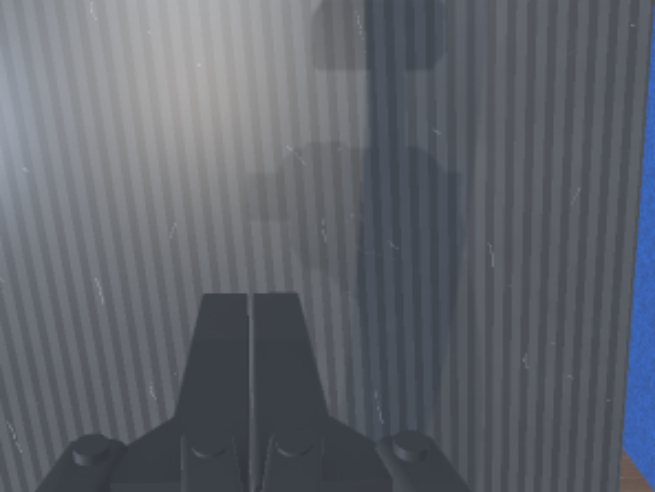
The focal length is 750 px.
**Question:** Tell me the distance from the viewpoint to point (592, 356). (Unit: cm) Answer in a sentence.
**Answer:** Point (592, 356) has a depth from the camera of 52.6 cm.

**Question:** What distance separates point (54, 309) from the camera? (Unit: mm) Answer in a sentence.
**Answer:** Point (54, 309) lies at roughly 477 mm from the camera.

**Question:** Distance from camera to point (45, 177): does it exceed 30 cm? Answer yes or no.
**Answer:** yes

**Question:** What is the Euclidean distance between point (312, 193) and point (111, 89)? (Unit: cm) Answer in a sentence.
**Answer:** The distance of point (312, 193) from point (111, 89) is about 13.7 cm.

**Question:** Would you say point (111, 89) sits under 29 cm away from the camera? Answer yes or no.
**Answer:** no

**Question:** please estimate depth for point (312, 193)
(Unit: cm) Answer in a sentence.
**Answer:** Looking through the camera, point (312, 193) is about 46.4 cm away.

